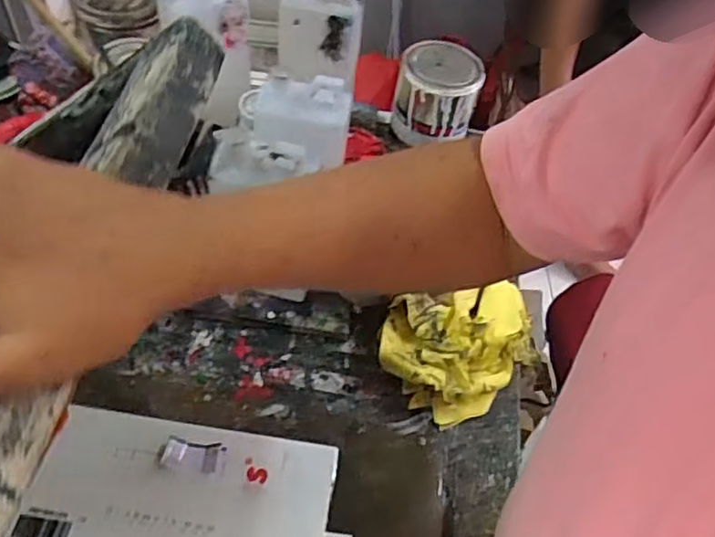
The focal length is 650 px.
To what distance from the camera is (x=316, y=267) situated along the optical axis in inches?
13.78

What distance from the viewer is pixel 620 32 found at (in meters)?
1.29

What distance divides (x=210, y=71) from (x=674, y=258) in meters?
0.31

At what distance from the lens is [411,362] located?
2.247 feet

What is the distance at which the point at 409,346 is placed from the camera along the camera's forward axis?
70.8cm

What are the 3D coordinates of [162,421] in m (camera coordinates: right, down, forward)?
(-0.197, 0.155, 0.661)

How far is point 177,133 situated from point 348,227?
0.405 ft

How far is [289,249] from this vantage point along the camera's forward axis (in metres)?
0.33

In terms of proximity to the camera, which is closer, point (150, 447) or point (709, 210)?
point (709, 210)

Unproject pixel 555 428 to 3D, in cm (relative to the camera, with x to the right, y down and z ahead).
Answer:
(11.3, 9.1, 36.5)

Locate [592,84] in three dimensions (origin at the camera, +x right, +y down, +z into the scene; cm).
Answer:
(13.1, -10.3, 35.6)

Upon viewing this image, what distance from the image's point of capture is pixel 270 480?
63.7 cm

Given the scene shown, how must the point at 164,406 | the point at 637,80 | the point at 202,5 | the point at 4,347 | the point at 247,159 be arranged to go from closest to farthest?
the point at 4,347
the point at 637,80
the point at 247,159
the point at 164,406
the point at 202,5

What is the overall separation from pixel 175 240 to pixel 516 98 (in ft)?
5.49

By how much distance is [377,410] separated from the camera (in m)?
0.70

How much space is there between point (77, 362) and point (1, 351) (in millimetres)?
29

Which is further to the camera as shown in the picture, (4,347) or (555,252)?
(555,252)

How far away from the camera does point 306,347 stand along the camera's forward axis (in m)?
0.73

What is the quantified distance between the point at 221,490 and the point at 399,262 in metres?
0.36

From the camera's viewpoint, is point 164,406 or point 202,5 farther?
point 202,5

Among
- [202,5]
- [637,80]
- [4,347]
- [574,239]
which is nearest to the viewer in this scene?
[4,347]

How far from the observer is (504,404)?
28.32 inches
